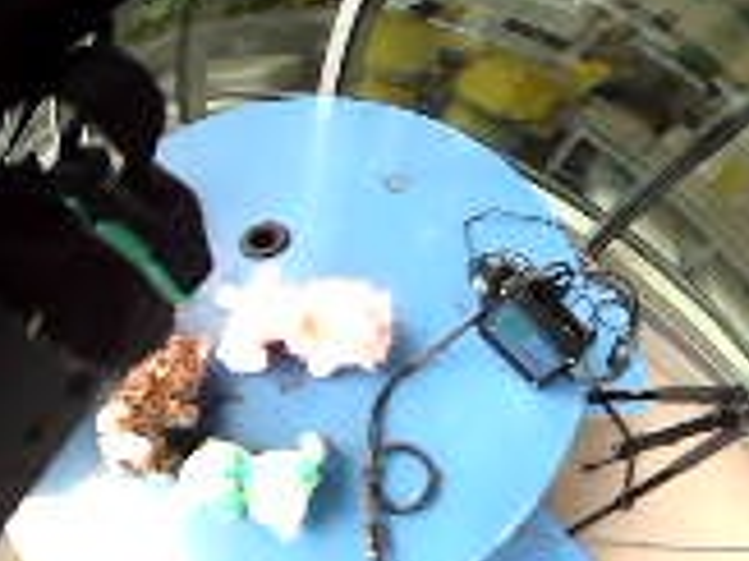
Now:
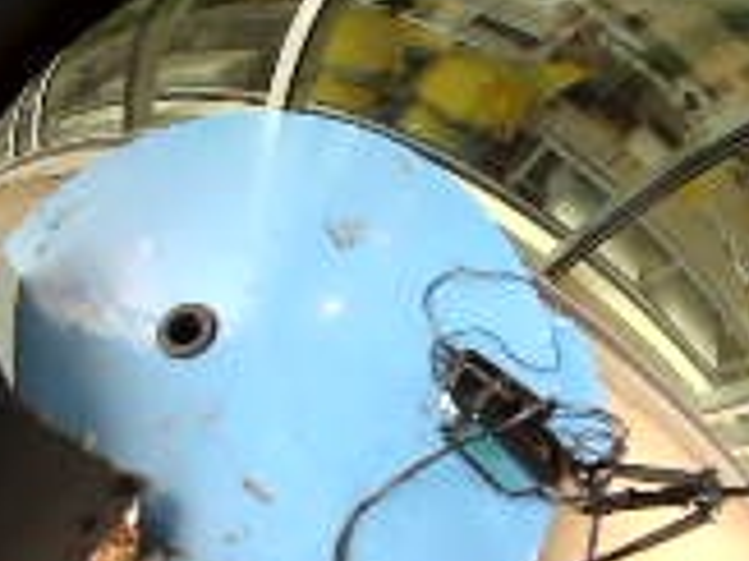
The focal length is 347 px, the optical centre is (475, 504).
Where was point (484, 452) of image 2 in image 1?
[513, 337]
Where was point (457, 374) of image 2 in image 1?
[491, 277]
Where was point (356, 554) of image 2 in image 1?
[393, 412]
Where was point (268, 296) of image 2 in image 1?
[336, 222]
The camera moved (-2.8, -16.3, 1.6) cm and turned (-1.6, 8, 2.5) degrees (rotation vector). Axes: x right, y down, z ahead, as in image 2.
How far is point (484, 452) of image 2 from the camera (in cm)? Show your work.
Match in image 1: (513, 337)
Lens distortion: too large to triangulate
Depth by eye ≈ 40.3 cm
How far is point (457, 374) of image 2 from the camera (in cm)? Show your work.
Match in image 1: (491, 277)
Lens distortion: too large to triangulate
Depth by eye ≈ 38.1 cm
